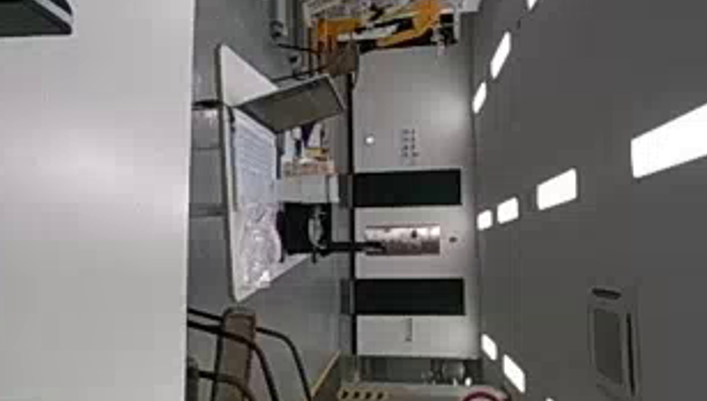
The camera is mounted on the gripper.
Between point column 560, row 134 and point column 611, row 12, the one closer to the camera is point column 611, row 12.
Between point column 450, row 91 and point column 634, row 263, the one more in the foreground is point column 634, row 263.
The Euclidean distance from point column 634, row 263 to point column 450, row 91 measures 17.1ft.
